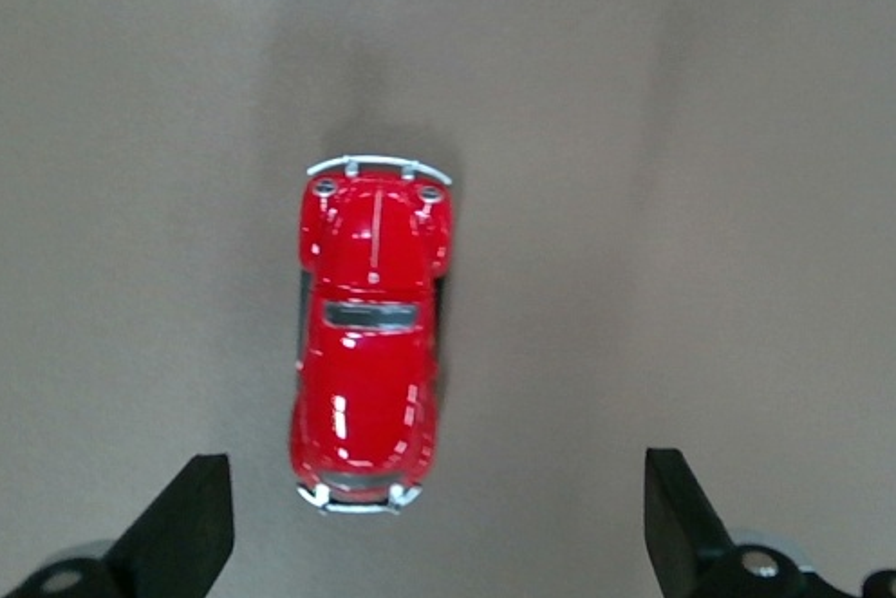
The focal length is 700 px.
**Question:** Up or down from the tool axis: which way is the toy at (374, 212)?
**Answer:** The gripper should go up.

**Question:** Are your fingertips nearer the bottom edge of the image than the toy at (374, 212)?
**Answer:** Yes.

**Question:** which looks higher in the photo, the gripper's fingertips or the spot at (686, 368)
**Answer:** In the photo, the spot at (686, 368) appears higher than the gripper's fingertips.

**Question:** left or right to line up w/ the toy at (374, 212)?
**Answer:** From what I can see, left.

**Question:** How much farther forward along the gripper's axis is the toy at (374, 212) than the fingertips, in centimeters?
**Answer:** 5.2cm or so.

